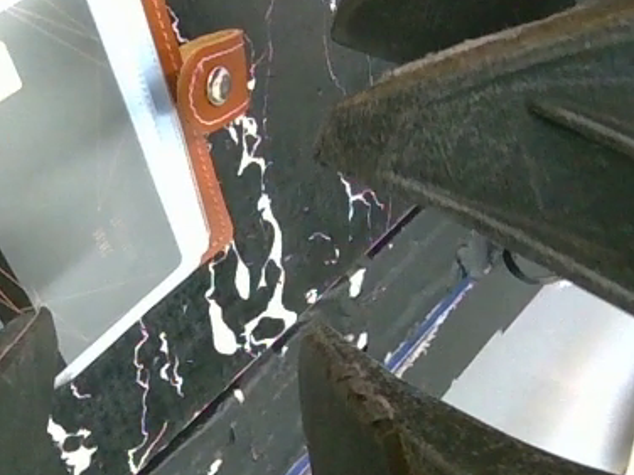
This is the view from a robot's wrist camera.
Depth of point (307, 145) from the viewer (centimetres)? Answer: Looks like 26 centimetres.
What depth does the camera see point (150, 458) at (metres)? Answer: That's 0.24 metres.
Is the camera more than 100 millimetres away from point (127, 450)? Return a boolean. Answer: true
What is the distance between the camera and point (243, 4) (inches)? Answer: It's roughly 8 inches from the lens.
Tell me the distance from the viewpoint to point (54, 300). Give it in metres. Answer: Its depth is about 0.17 metres.
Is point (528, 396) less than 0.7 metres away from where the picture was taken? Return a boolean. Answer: true
